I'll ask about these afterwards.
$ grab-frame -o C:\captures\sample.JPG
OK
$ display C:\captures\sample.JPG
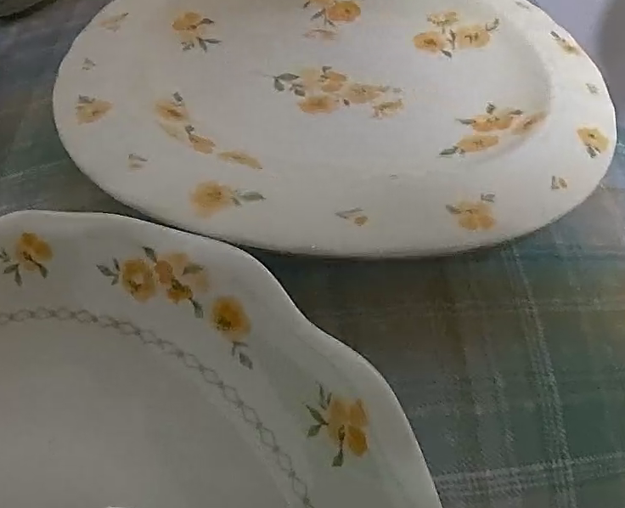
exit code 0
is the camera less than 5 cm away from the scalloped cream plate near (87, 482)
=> No.
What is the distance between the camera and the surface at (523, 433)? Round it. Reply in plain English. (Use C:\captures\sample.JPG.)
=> Roughly 13 cm from the viewpoint.
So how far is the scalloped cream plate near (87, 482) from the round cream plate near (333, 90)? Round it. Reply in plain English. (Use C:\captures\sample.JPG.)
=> Looks like 17 cm.
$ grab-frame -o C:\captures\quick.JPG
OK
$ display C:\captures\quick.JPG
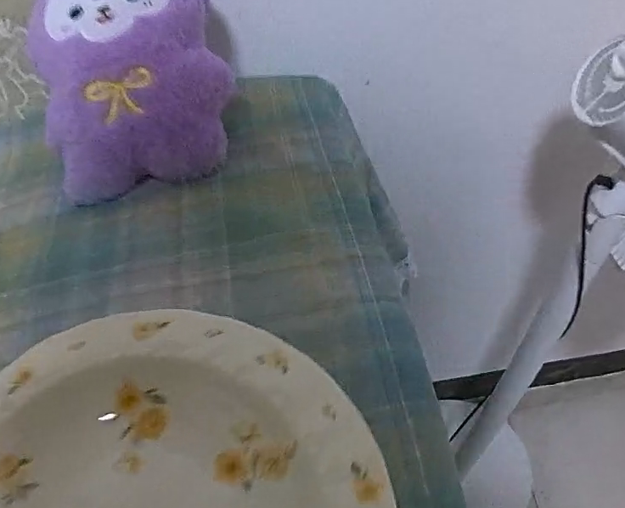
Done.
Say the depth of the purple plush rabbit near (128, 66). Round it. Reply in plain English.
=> Approximately 31 cm.
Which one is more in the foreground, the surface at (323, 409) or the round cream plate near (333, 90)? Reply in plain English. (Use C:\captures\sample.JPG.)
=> The surface at (323, 409), by the look of it.
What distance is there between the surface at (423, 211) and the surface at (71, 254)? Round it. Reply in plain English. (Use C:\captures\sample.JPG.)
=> I get 9 cm.
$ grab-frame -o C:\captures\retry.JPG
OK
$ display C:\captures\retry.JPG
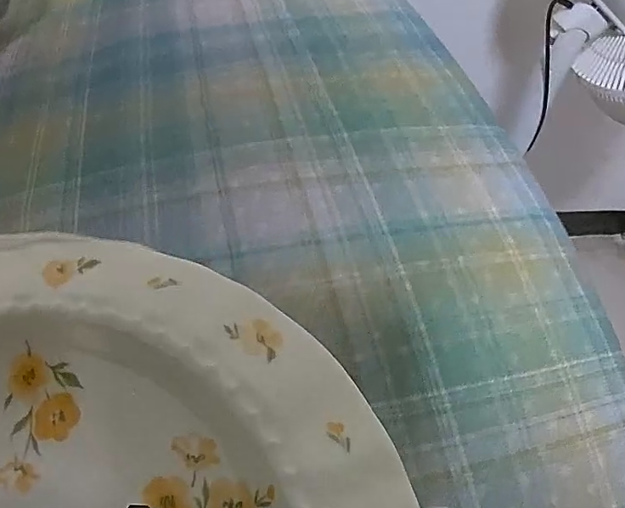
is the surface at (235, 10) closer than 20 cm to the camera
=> No.
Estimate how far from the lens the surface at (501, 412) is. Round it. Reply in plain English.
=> Estimated at 16 cm.
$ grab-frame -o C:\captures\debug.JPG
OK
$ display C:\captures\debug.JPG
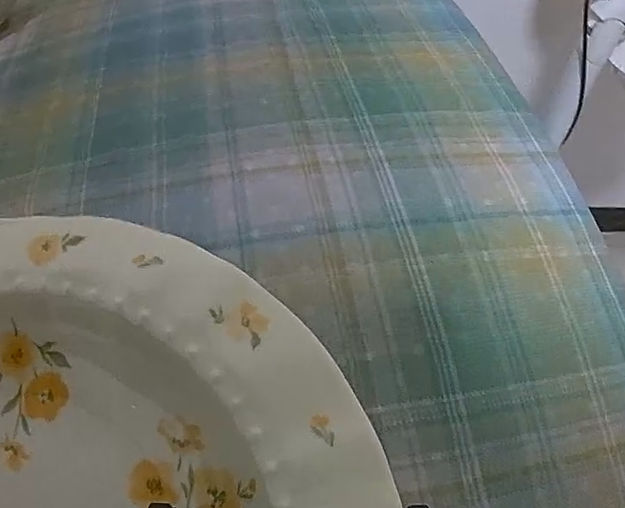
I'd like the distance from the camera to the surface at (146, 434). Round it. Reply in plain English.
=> Maybe 12 cm.
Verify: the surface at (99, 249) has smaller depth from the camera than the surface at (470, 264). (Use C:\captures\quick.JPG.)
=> Yes.
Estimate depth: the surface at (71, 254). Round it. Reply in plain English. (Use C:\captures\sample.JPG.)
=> I'd say 13 cm.
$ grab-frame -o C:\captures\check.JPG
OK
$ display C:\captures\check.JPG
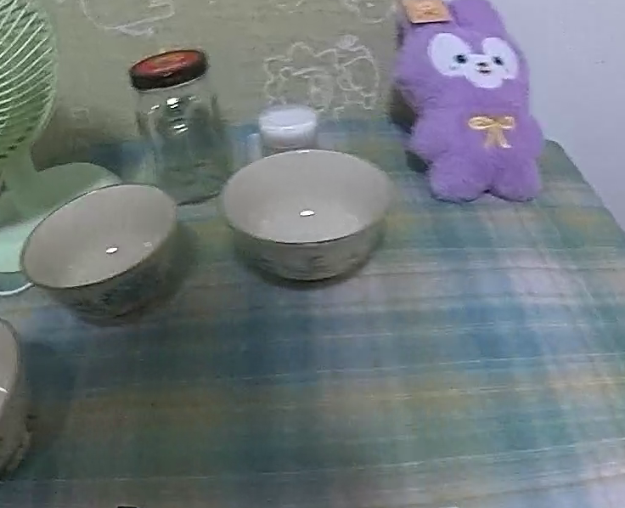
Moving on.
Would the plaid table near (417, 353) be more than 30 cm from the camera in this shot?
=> Yes.
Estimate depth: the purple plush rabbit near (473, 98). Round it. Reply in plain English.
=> Roughly 46 cm.
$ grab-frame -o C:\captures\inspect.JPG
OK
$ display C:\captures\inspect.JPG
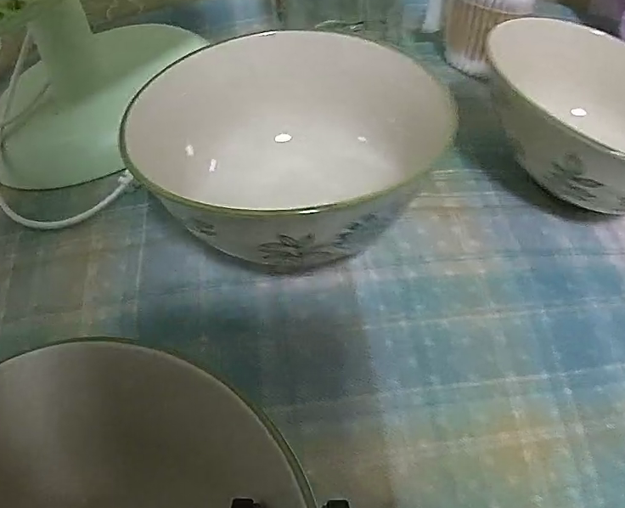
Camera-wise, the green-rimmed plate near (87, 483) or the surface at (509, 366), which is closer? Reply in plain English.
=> the green-rimmed plate near (87, 483)
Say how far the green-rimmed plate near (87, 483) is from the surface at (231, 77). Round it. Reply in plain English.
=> Somewhere around 18 cm.
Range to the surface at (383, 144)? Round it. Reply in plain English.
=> That's 23 cm.
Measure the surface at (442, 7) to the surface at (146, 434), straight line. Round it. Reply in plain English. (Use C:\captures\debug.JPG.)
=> They're about 29 cm apart.
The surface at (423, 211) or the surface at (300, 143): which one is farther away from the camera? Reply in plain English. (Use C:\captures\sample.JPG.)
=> That would be the surface at (300, 143).
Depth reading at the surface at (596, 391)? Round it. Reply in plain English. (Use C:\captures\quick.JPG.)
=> The depth is 100 cm.
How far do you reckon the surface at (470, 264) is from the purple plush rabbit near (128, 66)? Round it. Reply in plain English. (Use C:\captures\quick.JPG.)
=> My estimate is 53 cm.
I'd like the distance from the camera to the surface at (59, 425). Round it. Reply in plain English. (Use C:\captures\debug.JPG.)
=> It's roughly 12 cm from the lens.
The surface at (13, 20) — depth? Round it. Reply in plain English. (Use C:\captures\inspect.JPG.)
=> It's 19 cm away.
